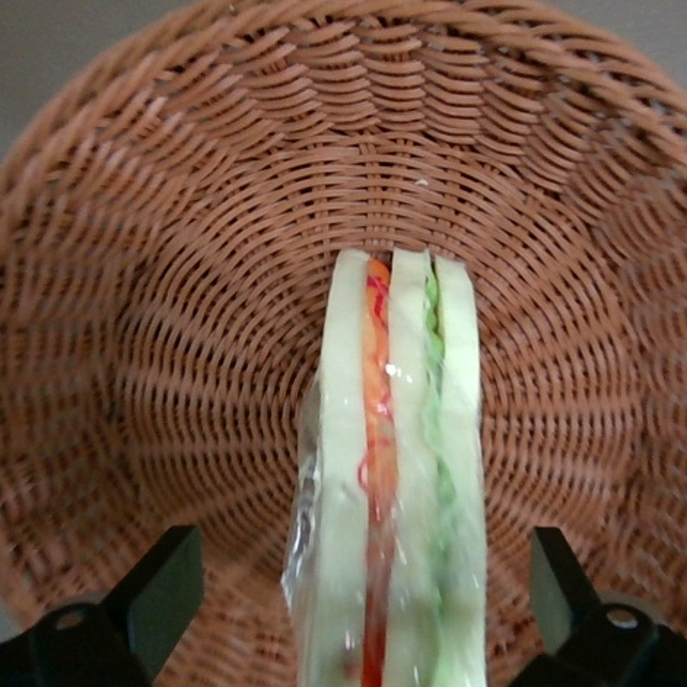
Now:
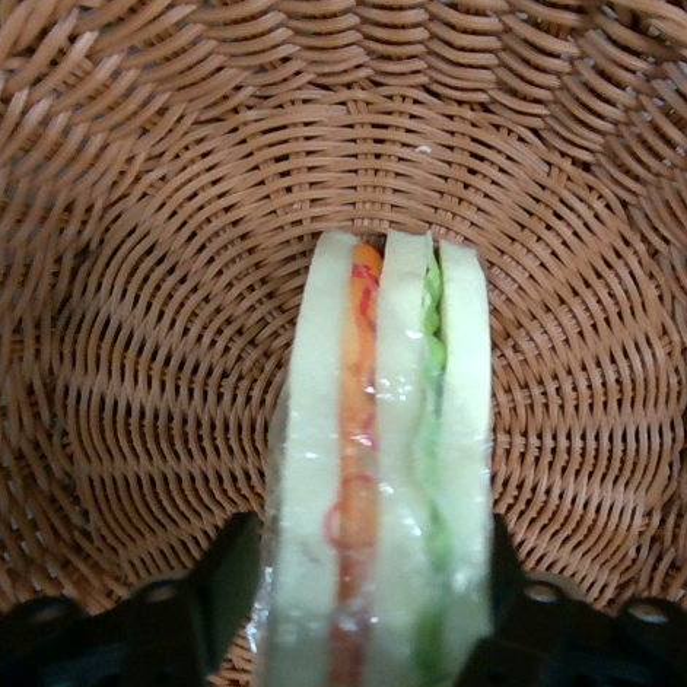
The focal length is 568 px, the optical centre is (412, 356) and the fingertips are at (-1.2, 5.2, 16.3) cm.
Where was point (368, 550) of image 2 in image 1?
[391, 493]
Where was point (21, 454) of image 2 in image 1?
[86, 436]
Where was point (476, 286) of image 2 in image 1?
[466, 293]
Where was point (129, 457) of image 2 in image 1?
[175, 439]
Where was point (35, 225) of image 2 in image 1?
[106, 245]
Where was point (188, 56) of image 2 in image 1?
[234, 111]
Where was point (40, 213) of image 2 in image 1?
[110, 236]
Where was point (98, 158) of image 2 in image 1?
[158, 191]
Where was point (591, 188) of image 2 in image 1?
[560, 213]
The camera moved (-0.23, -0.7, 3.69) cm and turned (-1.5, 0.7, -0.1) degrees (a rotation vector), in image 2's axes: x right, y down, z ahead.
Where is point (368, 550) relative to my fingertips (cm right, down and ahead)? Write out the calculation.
Match in image 1: (391, 493)
Lens distortion: small
Without the rotation = (391, 493) rotated by (1.5, -0.7, 0.1) degrees = (384, 477)
Parallax in y = 477 − 550 = -73 px
Pixels from centre = 477 − 356 = 121 px
Depth = (focal length × move down − pixels from centre × move ahead) / parallax = (568 × (-0.7) − 121 × 3.69) / (-73) = (-397.6 − 446.49) / (-73) = -844.09 / (-73) = 11.6 cm
Right of the camera = (x − centre x) × depth / focal length = (368 − 412) × 11.6 / 568 = -0.9 cm
Down from the camera = (y − centre y) × depth / focal length = (550 − 356) × 11.6 / 568 = 4.0 cm
From the fingertips = (right, down, depth) − fingertips = (-0.9, 4.0, 11.6) − (-1.2, 5.2, 16.3) = (0.3, -1.2, -4.7) cm
Between the fingers? no
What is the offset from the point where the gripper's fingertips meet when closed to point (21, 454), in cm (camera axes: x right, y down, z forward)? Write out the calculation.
Match in image 1: (86, 436)
Lens distortion: small
Without the rotation = (86, 436) rotated by (1.5, -0.7, 0.1) degrees = (78, 421)
Parallax in x = 78 − 21 = 57 px
Pixels from centre = 78 − 412 = -334 px
Depth = (focal length × move right − pixels from centre × move ahead) / parallax = (568 × (-0.23) − (-334) × 3.69) / 57 = (-130.64 − (-1232.46)) / 57 = 1101.82 / 57 = 19.3 cm
Right of the camera = (x − centre x) × depth / focal length = (21 − 412) × 19.3 / 568 = -13.3 cm
Down from the camera = (y − centre y) × depth / focal length = (454 − 356) × 19.3 / 568 = 3.3 cm
From the fingertips = (right, down, depth) − fingertips = (-13.3, 3.3, 19.3) − (-1.2, 5.2, 16.3) = (-12.1, -1.9, 3.0) cm
Between the fingers? no
